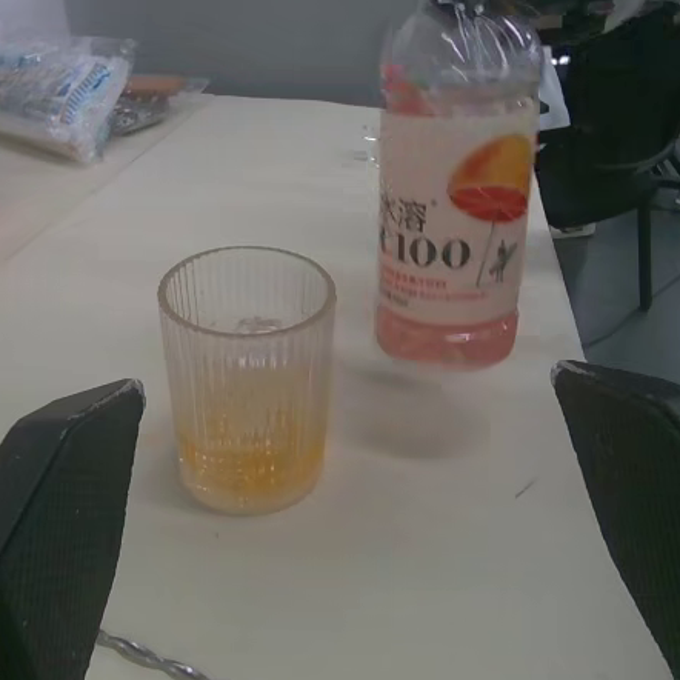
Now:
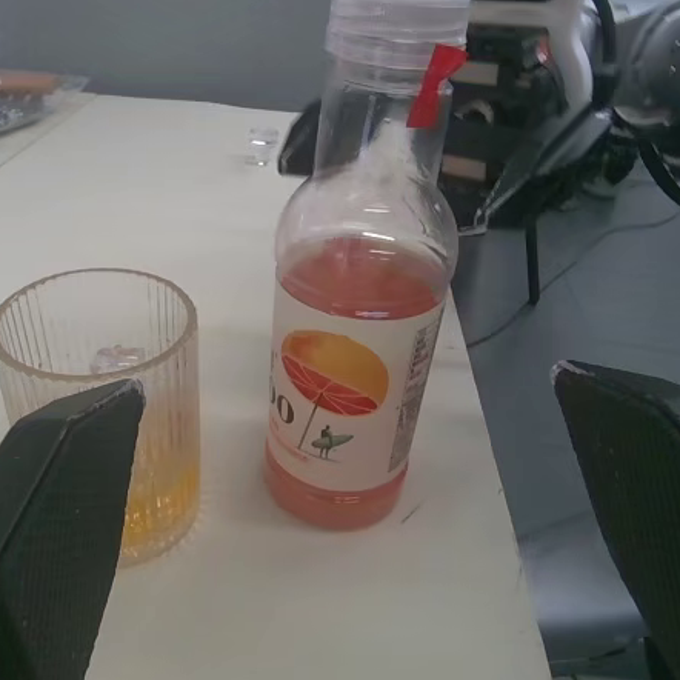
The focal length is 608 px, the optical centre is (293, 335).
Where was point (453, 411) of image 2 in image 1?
hidden
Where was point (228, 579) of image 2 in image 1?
[350, 532]
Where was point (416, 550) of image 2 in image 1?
[528, 520]
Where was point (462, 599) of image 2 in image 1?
[574, 568]
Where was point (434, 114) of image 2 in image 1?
moved
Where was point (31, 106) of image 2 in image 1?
[157, 107]
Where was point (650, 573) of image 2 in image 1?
on the gripper
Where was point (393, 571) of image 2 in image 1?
[506, 538]
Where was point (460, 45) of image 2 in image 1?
moved
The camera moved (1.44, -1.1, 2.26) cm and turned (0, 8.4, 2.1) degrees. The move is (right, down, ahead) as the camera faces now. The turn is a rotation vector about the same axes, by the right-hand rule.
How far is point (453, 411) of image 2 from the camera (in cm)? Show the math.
In image 1: hidden, so can't triangulate
Estimated depth ≈ 31.2 cm
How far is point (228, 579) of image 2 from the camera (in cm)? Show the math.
In image 1: (350, 532)
Lens distortion: small
With the camera's turn undone = (350, 532) rotated by (0, -8.4, -2.1) degrees = (268, 531)
Disparity in y = 531 - 579 = -48 px
Pixels from centre = 531 - 335 = 196 px
Depth = (focal length * move down - pixels from centre * move ahead) / disparity = (608 * (-1.1) - 196 * 2.26) / (-48) = (-668.8 - 442.96) / (-48) = -1111.76 / (-48) = 23.2 cm
